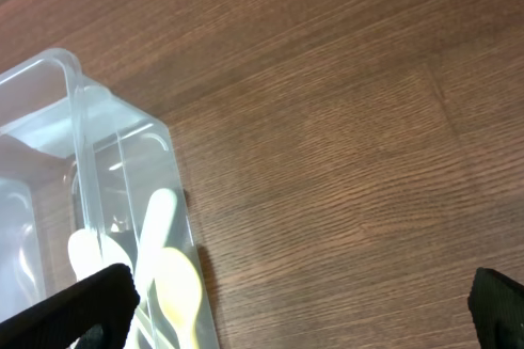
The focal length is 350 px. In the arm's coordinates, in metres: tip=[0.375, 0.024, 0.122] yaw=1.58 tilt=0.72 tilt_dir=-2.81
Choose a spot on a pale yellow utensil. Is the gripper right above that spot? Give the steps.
Pale yellow utensil: at (175, 278)
Going straight down, the gripper lands at: (358, 260)
Error right in the picture ~ -0.123 m
Error up in the picture ~ -0.014 m
Picture right, in the arm's axes = (cos(yaw), sin(yaw)) = (cos(1.58), sin(1.58)) = (-0.009, 1.000)
Picture up, in the arm's axes = (-sin(yaw), cos(yaw)) = (-1.000, -0.009)
Move = error right * picture right + error up * picture up = -0.123 * (-0.009, 1.000) + (-0.014) * (-1.000, -0.009) = (0.015, -0.123) m
Goal = tip + move = (0.375, 0.024) + (0.015, -0.123) = (0.390, -0.099) m
Distance to move = sqrt(0.015**2 + (-0.123)**2) = 0.124 m
Lined up (within 0.02 m)? 0.124 >= 0.02, so no
